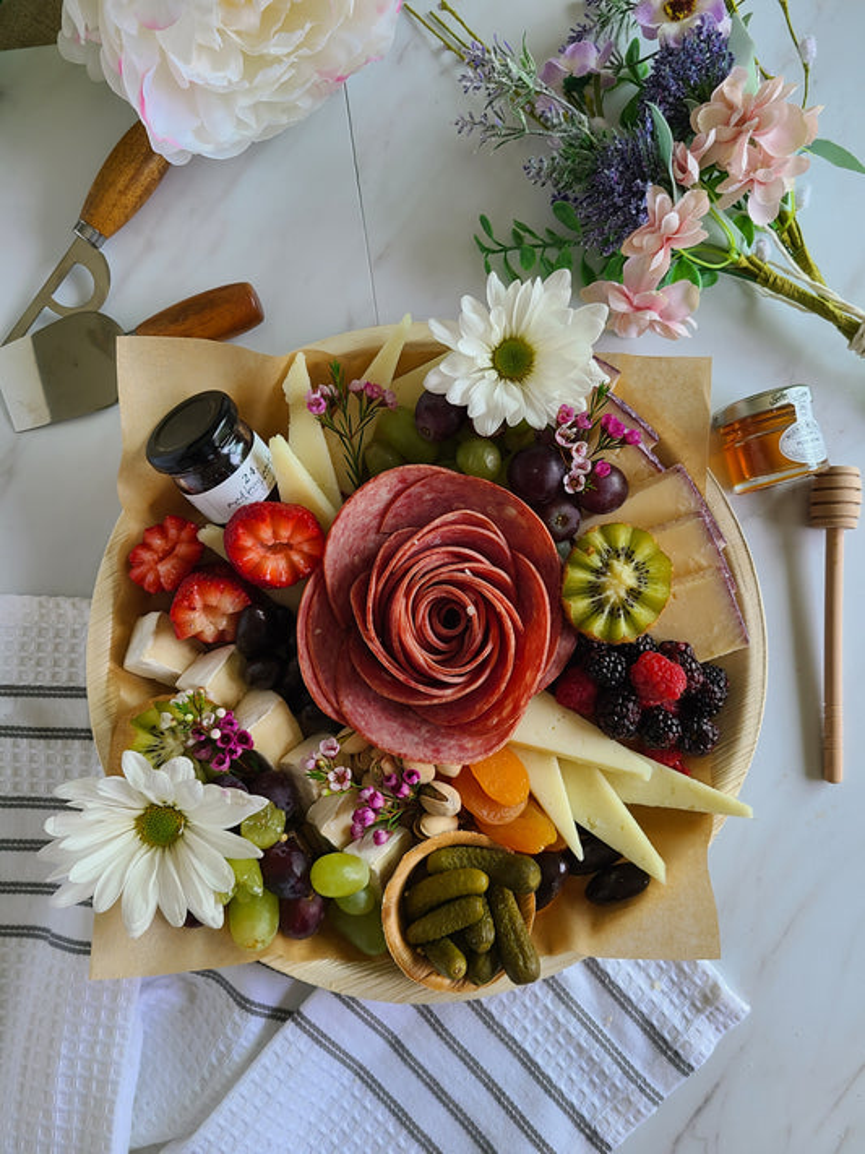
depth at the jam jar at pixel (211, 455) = 51.6 centimetres.
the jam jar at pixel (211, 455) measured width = 3.8 centimetres.
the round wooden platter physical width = 28.8 centimetres.
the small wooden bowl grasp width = 6.3 centimetres.
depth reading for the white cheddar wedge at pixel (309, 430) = 55.2 centimetres.
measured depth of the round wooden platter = 54.9 centimetres.
